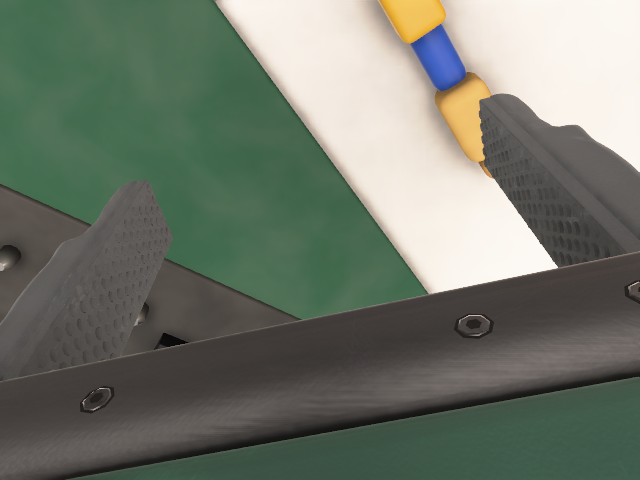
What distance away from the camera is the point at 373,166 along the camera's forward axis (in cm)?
30.2

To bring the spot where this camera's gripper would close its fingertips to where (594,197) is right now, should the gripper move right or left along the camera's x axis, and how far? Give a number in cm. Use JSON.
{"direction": "right", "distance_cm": 5.5}

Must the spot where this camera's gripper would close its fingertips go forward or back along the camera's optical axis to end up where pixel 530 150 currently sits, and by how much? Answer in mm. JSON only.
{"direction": "back", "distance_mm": 52}

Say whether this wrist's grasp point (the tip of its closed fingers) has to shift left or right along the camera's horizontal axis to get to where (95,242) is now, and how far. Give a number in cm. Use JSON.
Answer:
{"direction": "left", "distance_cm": 5.9}

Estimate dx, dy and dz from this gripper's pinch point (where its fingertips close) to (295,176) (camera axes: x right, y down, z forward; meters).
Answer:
(-0.012, -0.012, 0.113)

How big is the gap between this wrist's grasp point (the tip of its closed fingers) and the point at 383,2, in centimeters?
10.1

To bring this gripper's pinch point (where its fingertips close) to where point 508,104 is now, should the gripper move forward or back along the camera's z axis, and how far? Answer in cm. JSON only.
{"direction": "back", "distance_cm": 2.4}

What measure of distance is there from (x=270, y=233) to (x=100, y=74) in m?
0.120

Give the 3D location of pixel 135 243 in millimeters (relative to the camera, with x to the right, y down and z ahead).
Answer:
(-55, 1, 165)

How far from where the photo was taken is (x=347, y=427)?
6.2 cm

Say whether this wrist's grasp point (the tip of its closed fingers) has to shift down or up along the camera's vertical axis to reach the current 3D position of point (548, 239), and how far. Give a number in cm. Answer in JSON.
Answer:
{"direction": "down", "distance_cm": 2.2}

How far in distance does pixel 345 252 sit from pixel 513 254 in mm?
102

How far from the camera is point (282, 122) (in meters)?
0.283

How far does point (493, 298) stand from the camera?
72mm

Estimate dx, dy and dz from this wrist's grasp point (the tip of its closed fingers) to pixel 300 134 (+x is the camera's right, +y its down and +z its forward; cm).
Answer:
(-0.9, -3.2, 10.2)

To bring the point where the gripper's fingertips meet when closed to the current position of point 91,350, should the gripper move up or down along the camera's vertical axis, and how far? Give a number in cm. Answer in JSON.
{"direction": "down", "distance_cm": 4.8}

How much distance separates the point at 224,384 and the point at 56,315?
6.7 cm

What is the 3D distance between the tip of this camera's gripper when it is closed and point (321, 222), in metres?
0.128

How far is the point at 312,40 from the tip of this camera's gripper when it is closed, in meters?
0.113

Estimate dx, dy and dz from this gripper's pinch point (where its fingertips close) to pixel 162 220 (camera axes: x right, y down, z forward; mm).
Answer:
(-53, 16, 4)
